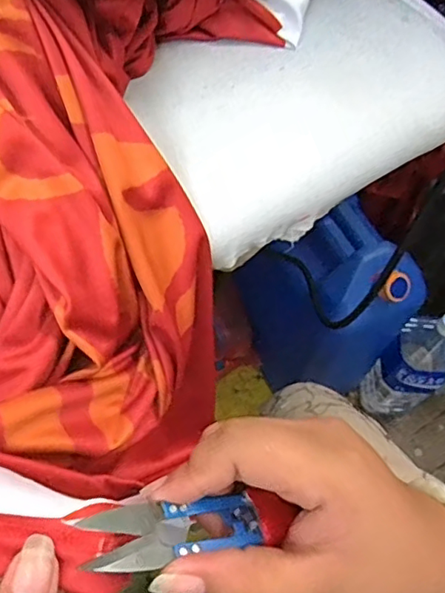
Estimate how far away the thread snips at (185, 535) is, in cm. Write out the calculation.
Endpoints: (83, 564), (289, 526)
Real size ≈ 8.1 cm
Size in pixels = √((289 - 83)² + (564 - 526)²) = 209 px
Focal length ≈ 570 px
Distance = focal length · real size / size in pixels = 570 · 8.1 / 209 = 22.1 cm
